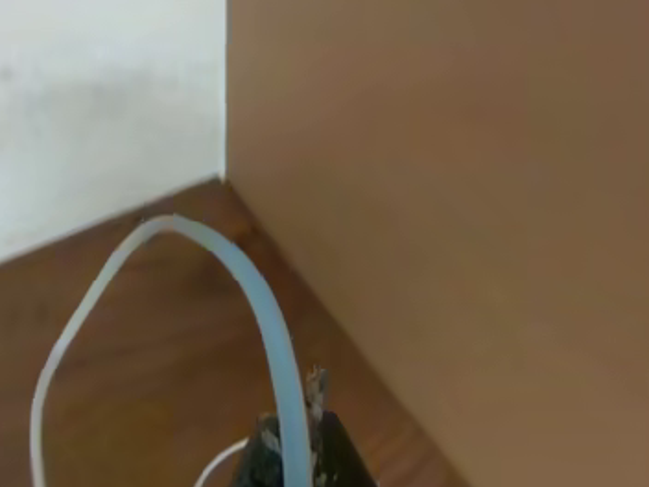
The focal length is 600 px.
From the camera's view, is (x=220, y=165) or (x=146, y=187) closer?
(x=146, y=187)

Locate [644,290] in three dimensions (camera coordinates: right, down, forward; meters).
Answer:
(0.125, 0.019, 0.242)

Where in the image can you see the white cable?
(270, 318)

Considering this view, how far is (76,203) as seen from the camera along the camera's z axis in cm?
45.2

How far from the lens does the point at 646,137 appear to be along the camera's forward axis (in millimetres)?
215

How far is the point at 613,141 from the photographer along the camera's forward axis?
22.6 centimetres

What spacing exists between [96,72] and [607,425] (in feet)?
1.170

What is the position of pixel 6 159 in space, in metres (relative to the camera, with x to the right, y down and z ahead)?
(-0.212, -0.056, 0.386)

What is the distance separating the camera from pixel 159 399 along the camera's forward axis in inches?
15.81

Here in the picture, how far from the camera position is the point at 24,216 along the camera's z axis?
0.427 meters

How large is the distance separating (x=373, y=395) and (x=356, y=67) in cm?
23.0

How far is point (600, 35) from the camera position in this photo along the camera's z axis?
214mm

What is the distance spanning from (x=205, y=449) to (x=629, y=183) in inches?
11.56

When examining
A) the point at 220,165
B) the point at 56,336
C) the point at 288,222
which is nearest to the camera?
the point at 56,336

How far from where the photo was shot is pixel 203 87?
45.1 centimetres

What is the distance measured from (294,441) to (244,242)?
42.2cm

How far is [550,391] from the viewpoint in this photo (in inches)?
12.09

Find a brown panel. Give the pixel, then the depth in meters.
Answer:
[587,203], 0.245 meters

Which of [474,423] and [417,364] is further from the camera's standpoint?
[417,364]
